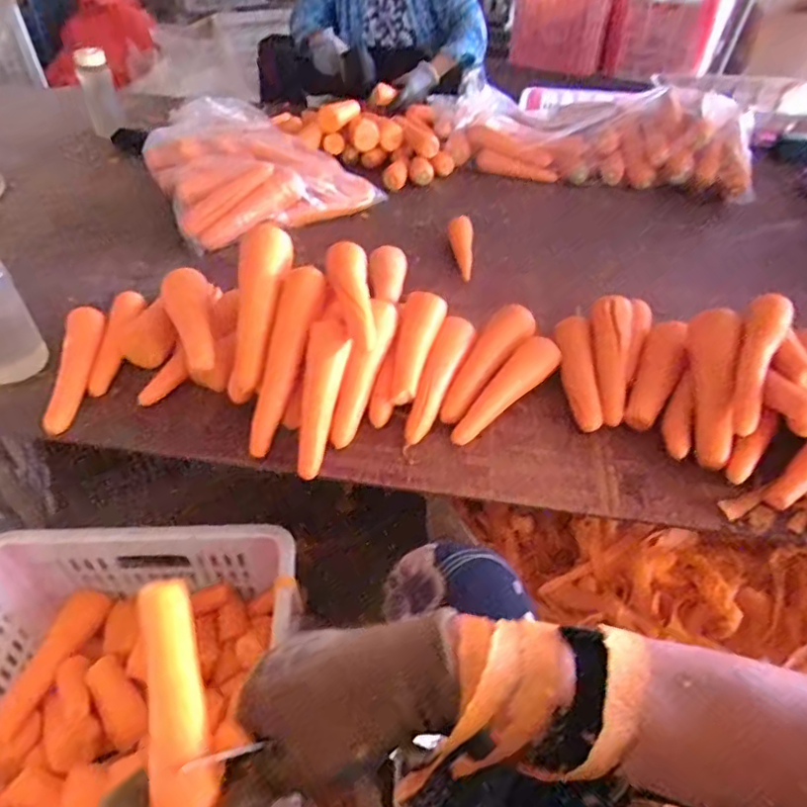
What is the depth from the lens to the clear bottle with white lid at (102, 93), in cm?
129.0
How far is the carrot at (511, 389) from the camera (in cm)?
70.3
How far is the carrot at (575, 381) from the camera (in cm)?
72.5
